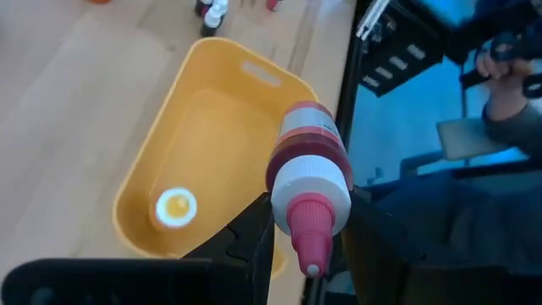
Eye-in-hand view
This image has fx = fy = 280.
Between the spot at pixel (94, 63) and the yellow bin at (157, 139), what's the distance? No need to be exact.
roughly 13cm
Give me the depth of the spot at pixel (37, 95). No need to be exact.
roughly 26cm
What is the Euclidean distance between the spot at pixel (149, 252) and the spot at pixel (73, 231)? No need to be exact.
roughly 9cm
